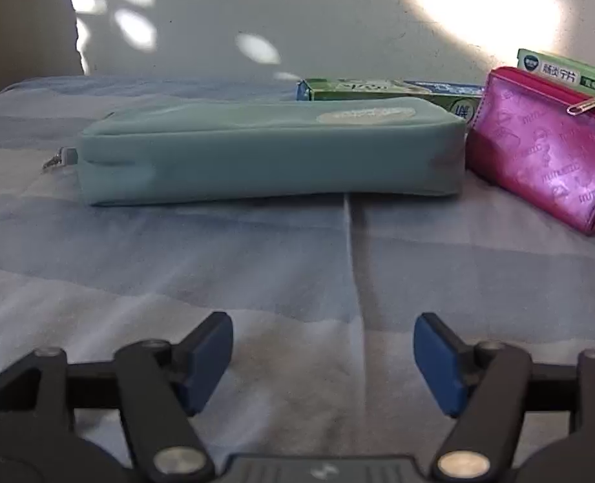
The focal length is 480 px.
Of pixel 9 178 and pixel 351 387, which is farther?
pixel 9 178

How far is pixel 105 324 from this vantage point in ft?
0.587

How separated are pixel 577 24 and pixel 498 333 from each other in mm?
348

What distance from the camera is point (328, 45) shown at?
0.417 metres

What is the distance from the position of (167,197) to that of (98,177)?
0.136 ft

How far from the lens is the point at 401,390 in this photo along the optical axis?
158mm

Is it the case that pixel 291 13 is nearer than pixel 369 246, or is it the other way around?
pixel 369 246

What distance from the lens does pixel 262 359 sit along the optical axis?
16.9 cm

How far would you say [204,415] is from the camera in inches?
5.84

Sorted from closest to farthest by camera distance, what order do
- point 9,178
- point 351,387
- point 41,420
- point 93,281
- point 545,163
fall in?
1. point 41,420
2. point 351,387
3. point 93,281
4. point 545,163
5. point 9,178

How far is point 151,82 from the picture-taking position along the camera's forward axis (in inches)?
17.06

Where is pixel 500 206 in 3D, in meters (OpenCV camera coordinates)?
(0.115, -0.019, 0.257)

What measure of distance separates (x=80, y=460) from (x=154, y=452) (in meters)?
0.011

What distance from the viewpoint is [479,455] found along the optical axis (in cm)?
6.2

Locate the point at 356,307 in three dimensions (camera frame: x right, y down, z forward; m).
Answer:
(0.023, 0.026, 0.186)

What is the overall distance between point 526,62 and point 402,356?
0.233 metres

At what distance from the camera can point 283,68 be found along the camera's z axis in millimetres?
436

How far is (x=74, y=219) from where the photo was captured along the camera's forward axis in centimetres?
23.9

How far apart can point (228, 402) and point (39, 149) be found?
0.253 metres

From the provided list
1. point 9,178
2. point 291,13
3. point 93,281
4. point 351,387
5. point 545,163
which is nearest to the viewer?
point 351,387

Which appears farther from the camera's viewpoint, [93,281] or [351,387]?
[93,281]

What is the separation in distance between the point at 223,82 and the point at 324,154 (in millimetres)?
242

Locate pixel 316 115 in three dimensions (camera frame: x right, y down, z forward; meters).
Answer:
(0.010, -0.067, 0.252)
